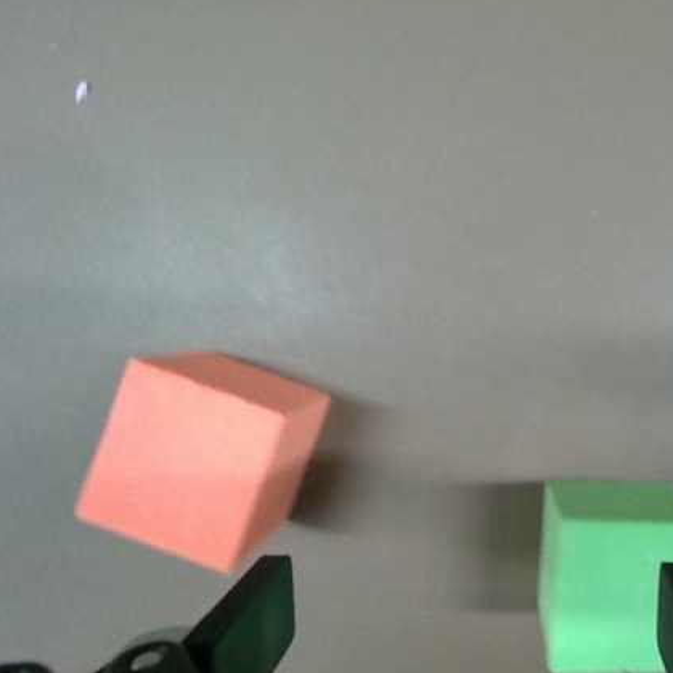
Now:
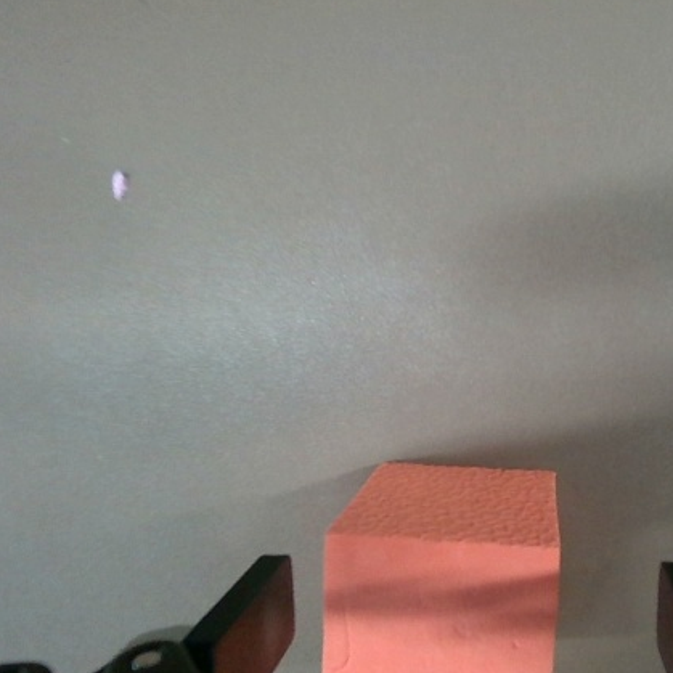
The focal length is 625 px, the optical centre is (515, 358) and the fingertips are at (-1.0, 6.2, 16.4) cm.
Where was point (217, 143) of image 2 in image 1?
[163, 87]
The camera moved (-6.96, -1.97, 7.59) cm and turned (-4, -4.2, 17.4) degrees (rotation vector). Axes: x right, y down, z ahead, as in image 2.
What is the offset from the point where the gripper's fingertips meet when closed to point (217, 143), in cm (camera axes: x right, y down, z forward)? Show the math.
In image 1: (163, 87)
Lens distortion: small
Corrected for the turn = (163, 87) rotated by (4, 4.2, -17.4) degrees = (143, 158)
Disparity in x = 143 - 217 = -74 px
Pixels from centre = 143 - 515 = -372 px
Depth = (focal length * move right - pixels from centre * move ahead) / disparity = (625 * (-6.96) - (-372) * 7.59) / (-74) = (-4350 - (-2823.48)) / (-74) = -1526.52 / (-74) = 20.6 cm
Right of the camera ~ -10.0 cm
Down from the camera ~ -7.2 cm
Offset = (right, down, depth) - fingertips = (-10.0, -7.2, 20.6) - (-1.0, 6.2, 16.4) = (-9.0, -13.4, 4.2) cm
Between the fingers? no
